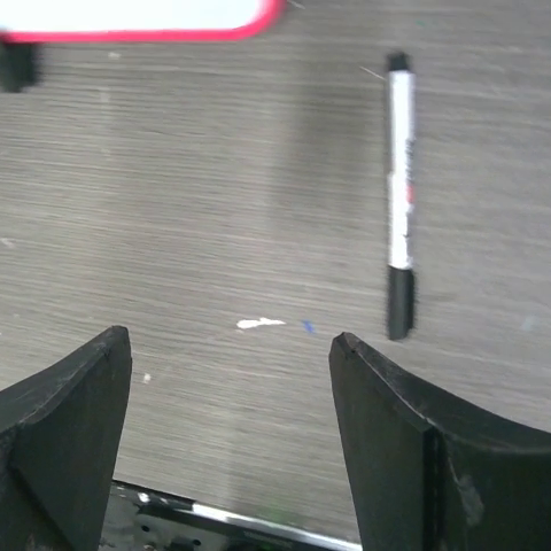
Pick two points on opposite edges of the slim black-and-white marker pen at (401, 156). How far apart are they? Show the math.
Real span ≈ 14.2 cm
Edge pixels: (401, 338), (402, 53)
Span in the image = √((402 - 401)² + (338 - 53)²) = 285 px
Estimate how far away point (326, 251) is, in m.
0.269
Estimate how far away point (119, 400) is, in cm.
14.0
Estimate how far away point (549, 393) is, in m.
0.268
